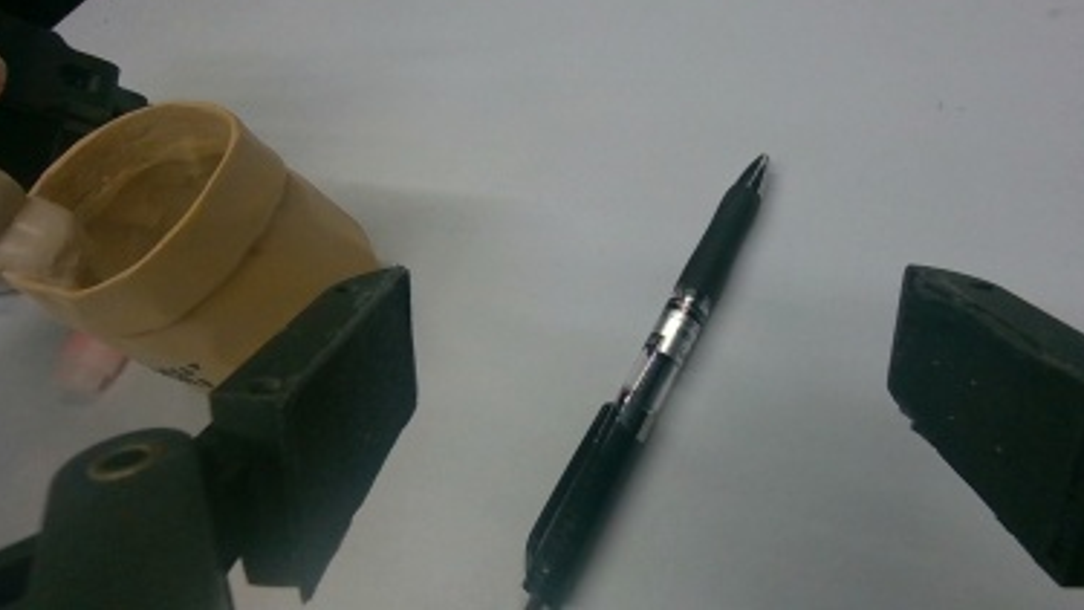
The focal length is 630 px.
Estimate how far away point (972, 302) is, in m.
0.080
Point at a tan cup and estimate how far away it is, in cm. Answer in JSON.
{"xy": [218, 241], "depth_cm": 15.5}
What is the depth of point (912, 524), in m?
0.133
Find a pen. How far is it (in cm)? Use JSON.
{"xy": [568, 524], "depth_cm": 14.7}
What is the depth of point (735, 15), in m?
0.245
